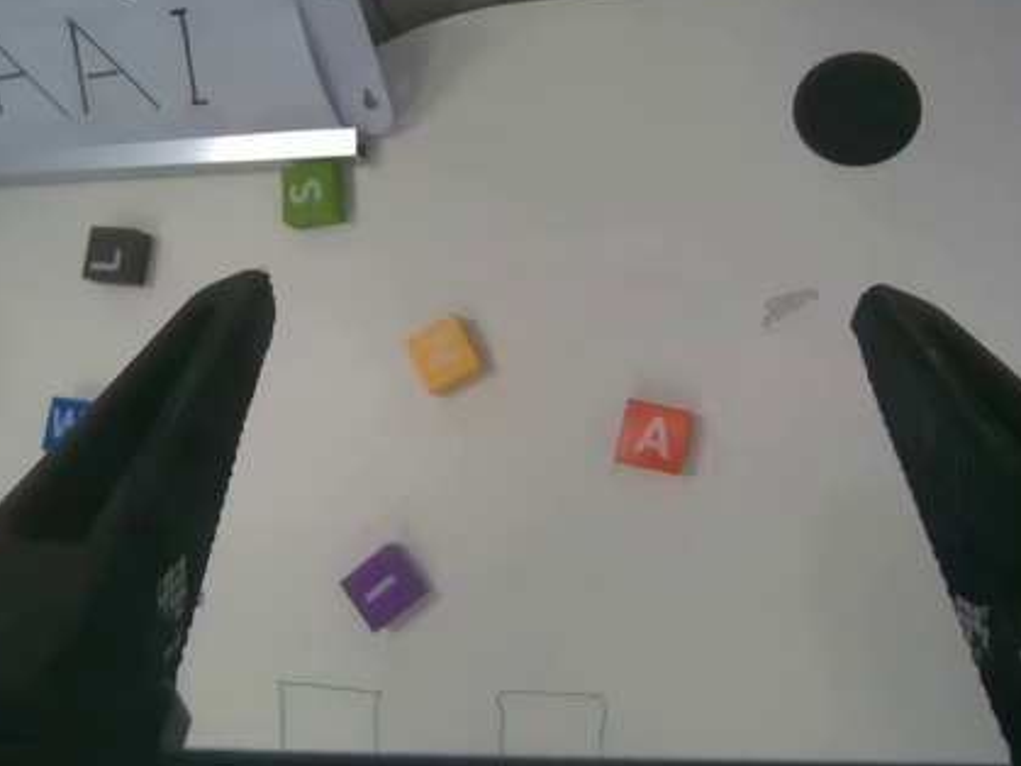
Prompt: the depth at the yellow block?
1. 795 mm 2. 388 mm
Response: 2

Prompt: the depth at the square at (386, 586)?
1. 261 mm 2. 376 mm 3. 182 mm 4. 540 mm
Response: 2

Prompt: What width must the gripper clear to close on the square at (386, 586)?
1. 50 mm 2. 74 mm 3. 34 mm 4. 23 mm
Response: 3

Prompt: What's the spatial distance between the square at (386, 586) and the yellow block at (444, 354)?
1. 66 mm 2. 114 mm
Response: 2

